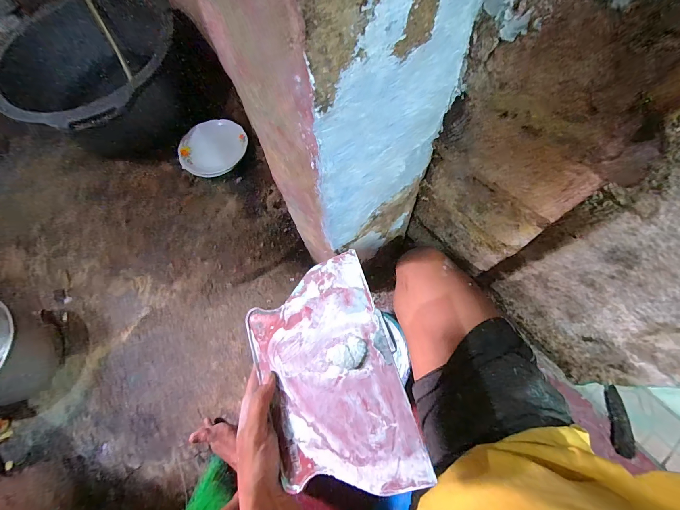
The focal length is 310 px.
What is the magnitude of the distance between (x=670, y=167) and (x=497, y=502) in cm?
33.7

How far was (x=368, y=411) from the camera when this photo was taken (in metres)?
0.285

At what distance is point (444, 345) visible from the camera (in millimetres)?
468

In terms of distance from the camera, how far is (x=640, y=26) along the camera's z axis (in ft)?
0.648

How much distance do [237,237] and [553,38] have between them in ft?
2.646

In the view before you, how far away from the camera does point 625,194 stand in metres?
0.324

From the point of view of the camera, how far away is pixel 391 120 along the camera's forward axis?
0.277 m

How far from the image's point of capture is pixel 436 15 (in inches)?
8.51

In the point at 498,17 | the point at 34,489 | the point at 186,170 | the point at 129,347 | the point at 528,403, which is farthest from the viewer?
the point at 186,170

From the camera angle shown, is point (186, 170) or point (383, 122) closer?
point (383, 122)

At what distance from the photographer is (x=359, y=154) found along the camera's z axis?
28.9cm

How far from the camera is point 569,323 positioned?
542 mm

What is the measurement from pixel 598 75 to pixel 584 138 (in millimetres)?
53

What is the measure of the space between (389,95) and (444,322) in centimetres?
34.4

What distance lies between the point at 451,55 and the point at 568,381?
2.359 feet

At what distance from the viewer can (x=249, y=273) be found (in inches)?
32.40

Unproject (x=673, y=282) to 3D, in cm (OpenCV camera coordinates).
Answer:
(37.1, 3.1, 34.7)

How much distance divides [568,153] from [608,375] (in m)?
0.490

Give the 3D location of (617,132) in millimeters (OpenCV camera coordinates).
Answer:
(220, -97, 247)

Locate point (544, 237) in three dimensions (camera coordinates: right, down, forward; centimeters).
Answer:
(29.0, -2.5, 44.2)

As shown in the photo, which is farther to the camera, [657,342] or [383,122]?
[657,342]

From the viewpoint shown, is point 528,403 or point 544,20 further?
point 528,403

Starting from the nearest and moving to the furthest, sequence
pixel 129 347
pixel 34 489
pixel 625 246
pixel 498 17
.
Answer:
1. pixel 498 17
2. pixel 625 246
3. pixel 34 489
4. pixel 129 347
